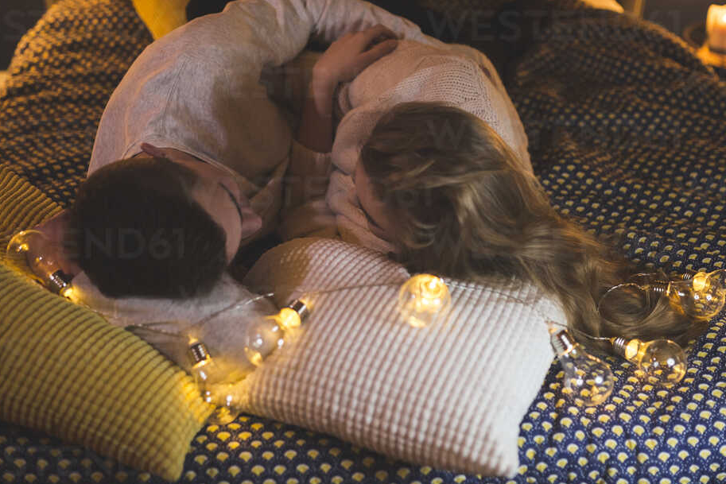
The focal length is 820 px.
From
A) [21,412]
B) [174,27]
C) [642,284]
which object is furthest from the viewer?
[174,27]

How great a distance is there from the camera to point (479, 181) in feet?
3.66

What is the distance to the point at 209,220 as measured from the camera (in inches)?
39.2

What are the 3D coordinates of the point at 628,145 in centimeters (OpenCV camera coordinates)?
(58, -21, 178)

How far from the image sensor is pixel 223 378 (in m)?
1.08

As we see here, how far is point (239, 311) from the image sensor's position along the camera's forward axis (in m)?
1.08

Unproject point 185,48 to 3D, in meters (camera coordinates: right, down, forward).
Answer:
(-0.30, -0.32, 1.36)

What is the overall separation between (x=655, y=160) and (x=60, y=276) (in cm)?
119

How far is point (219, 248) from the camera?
40.2 inches

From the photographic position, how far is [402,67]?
4.75 feet

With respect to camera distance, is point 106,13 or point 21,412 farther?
point 106,13

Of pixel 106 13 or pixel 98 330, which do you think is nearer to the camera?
pixel 98 330

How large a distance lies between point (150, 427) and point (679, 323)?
0.79m

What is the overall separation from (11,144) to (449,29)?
1074 millimetres

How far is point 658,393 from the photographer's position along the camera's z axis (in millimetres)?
1152

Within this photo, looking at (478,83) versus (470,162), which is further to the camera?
(478,83)

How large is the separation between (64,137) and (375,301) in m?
0.98

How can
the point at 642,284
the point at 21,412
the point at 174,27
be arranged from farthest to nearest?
the point at 174,27 → the point at 642,284 → the point at 21,412

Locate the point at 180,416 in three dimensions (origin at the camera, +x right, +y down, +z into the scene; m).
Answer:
(-0.23, 0.22, 1.02)

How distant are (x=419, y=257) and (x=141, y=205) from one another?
39cm

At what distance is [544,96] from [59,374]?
1310mm

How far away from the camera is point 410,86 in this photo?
1375 mm

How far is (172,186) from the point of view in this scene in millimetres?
987
